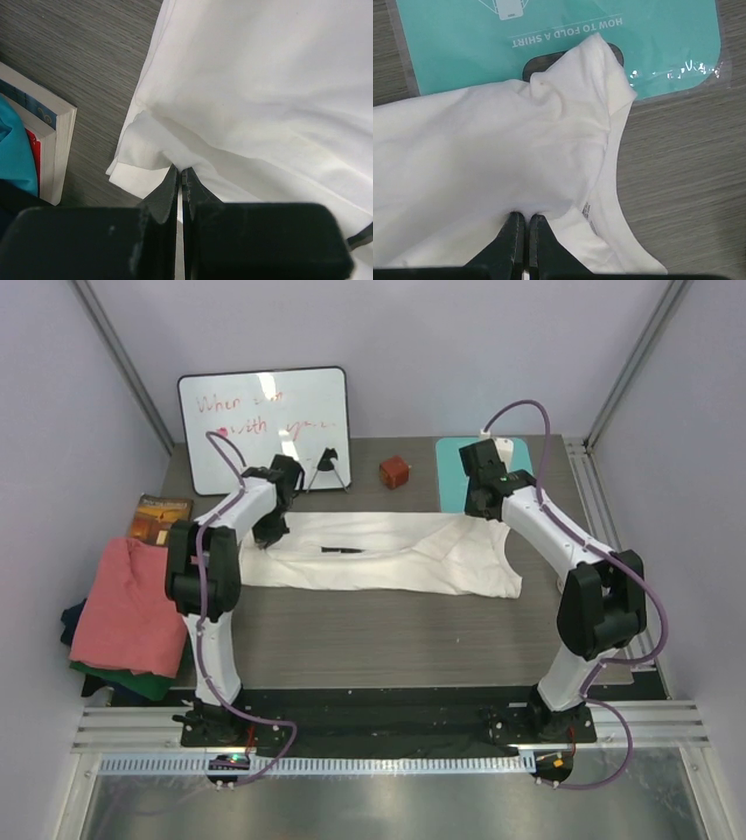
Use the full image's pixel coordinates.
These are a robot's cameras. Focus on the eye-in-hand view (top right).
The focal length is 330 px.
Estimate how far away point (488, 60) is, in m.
0.263
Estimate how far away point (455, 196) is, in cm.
27.2
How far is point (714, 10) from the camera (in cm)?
26.9
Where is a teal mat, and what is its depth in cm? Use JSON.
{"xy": [475, 39], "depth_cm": 26.0}
